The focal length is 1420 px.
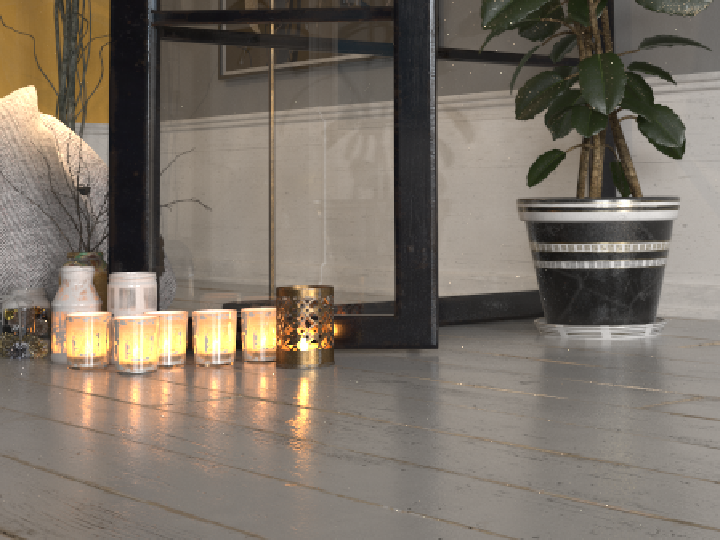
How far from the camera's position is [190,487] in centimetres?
157

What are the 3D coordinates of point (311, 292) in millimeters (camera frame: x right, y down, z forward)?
(-83, 38, 2582)

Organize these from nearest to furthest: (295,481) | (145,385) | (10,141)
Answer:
(295,481) → (145,385) → (10,141)

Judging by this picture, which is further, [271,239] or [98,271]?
[98,271]

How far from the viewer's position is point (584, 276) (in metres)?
2.95

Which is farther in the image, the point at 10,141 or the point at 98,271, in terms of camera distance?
the point at 10,141

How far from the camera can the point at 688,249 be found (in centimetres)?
346

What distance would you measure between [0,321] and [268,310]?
0.59m

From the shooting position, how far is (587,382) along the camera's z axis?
2.31 meters

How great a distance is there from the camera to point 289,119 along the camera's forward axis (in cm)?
279

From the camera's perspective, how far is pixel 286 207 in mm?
2799

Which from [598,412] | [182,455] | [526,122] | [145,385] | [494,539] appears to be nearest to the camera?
[494,539]

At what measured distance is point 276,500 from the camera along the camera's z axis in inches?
58.9

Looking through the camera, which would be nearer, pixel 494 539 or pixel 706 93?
pixel 494 539

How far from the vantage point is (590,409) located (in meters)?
2.02

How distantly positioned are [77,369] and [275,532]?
4.43ft

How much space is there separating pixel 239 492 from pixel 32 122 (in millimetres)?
1943

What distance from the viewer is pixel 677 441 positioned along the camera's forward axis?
176cm

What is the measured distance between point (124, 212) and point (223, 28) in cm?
41

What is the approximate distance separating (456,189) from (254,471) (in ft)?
5.82

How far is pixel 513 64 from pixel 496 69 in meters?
0.06

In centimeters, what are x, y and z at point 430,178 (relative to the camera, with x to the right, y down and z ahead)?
(14, -18, 274)

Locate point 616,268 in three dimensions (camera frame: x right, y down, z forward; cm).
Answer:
(53, 0, 294)
